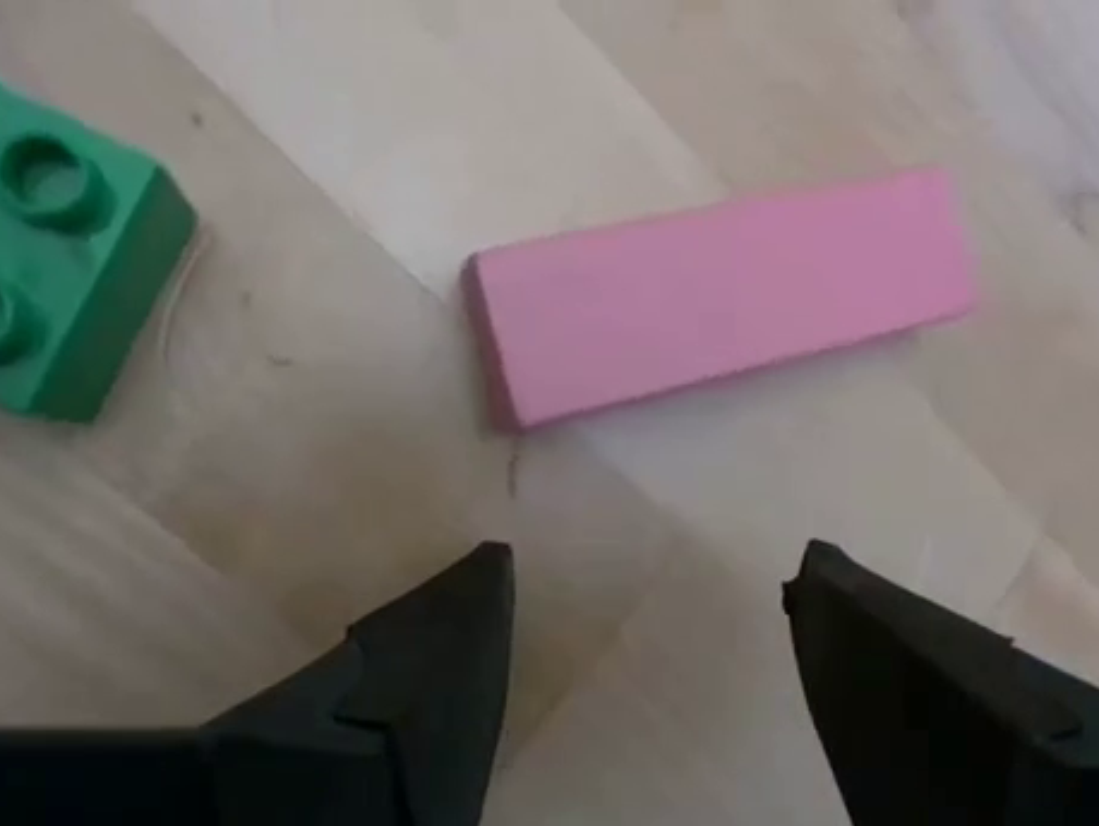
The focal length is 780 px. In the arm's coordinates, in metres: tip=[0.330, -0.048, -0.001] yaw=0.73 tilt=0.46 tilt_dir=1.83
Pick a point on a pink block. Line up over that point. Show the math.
Pink block: at (723, 291)
Spot straight below the gripper: (643, 562)
Error right in the image ≈ 0.008 m
Error up in the image ≈ 0.039 m
Image right, in the arm's axes = (cos(yaw), sin(yaw)) = (cos(0.73), sin(0.73)) = (0.745, 0.667)
Image up, in the arm's axes = (-sin(yaw), cos(yaw)) = (-0.667, 0.745)
Move = error right * image right + error up * image up = 0.008 * (0.745, 0.667) + 0.039 * (-0.667, 0.745) = (-0.020, 0.034) m
New position = tip + move = (0.330, -0.048) + (-0.020, 0.034) = (0.310, -0.014) m
Length of the move = sqrt((-0.020)^2 + 0.034^2) = 0.039 m
Already lined up (within 0.02 m)? 0.039 >= 0.02, so no
